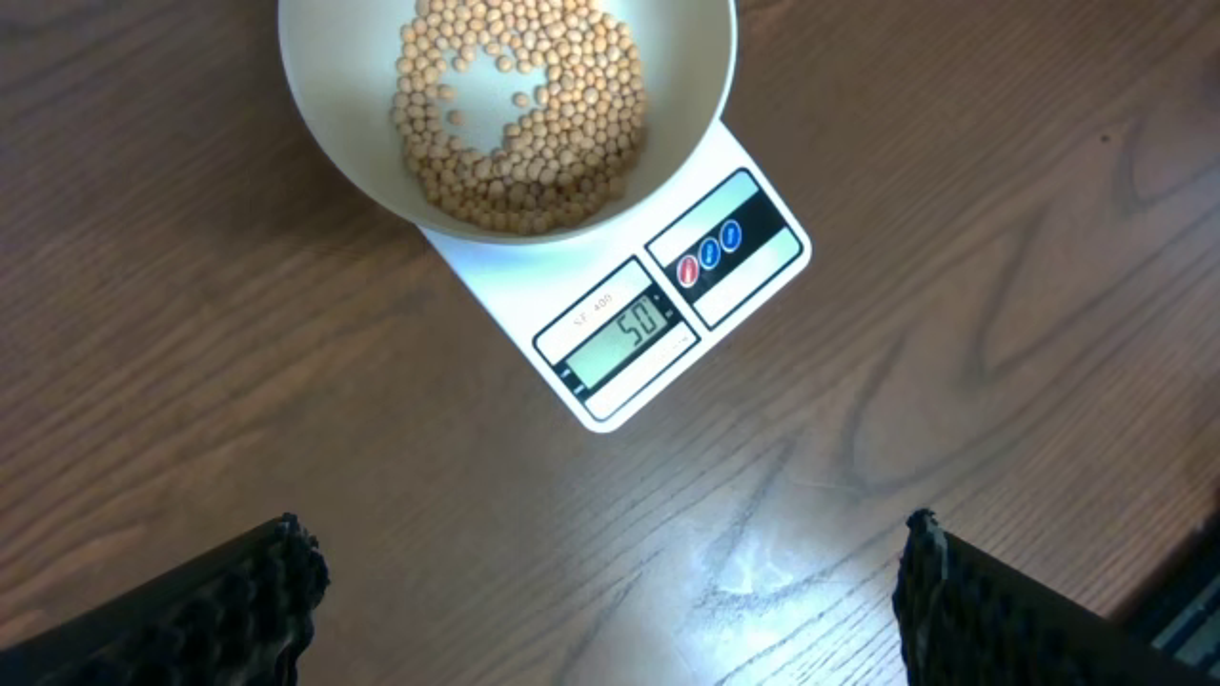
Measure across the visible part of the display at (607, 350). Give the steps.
Physical size ≈ 5.1 cm
Edges: (578, 375), (657, 308)
Size in the image = sqrt((657 - 578)^2 + (375 - 308)^2) = 104 px
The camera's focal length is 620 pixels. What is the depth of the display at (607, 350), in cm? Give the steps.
Depth = focal length * physical size / size in the image = 620 * 5.1 / 104 = 30.4 cm
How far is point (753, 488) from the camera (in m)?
0.327
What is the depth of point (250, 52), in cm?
31.8
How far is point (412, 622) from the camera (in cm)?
30.8
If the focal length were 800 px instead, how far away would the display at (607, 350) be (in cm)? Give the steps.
Depth = focal length * physical size / size in the image = 800 * 5.1 / 104 = 39.2 cm
